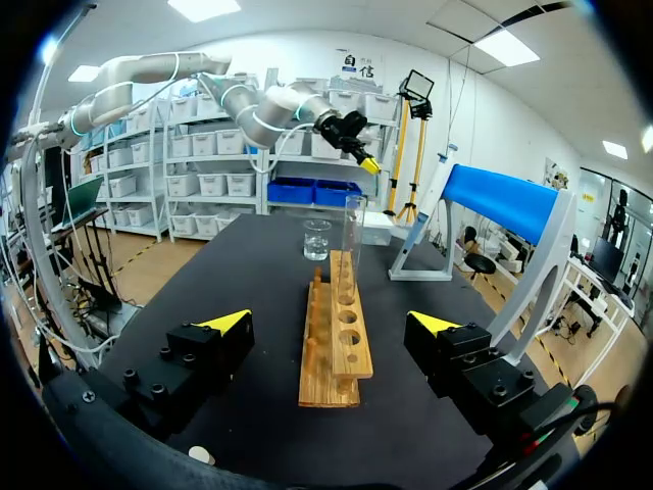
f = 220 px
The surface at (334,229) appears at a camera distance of 0.725 m.
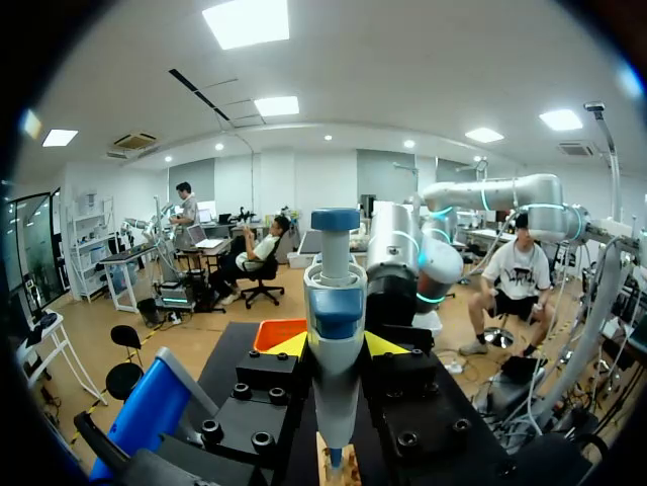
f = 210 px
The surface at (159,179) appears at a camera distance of 4.274 m.
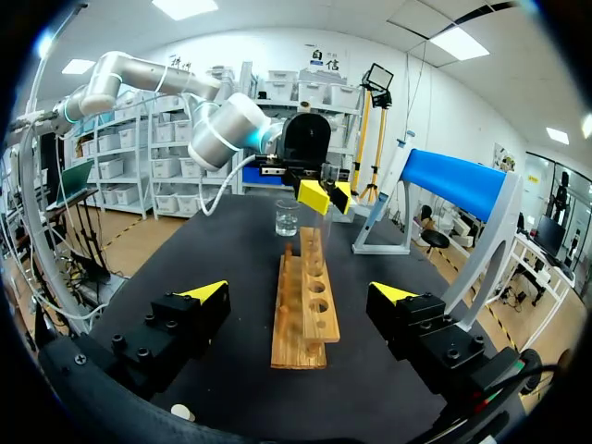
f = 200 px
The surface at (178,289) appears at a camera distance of 0.285 m.
